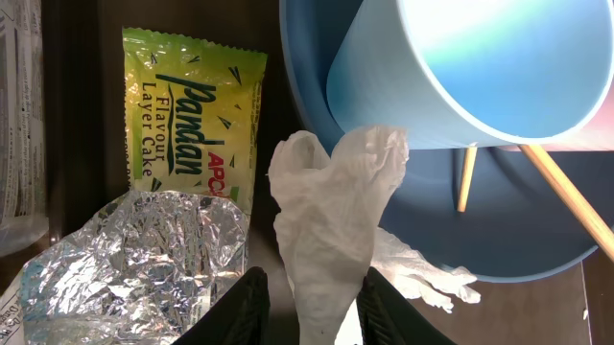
With the gripper at the image centre, which of its sides is less likely to bump the silver foil wrapper at column 125, row 284, right or left? Right
Pushing a blind up over this picture from the bottom, which disappears first: the yellow-green packet at column 193, row 77 or the silver foil wrapper at column 125, row 284? The silver foil wrapper
If you stood in front of the camera, facing it, which way, right or left, would you turn your head to look straight at the silver foil wrapper at column 125, row 284? Right
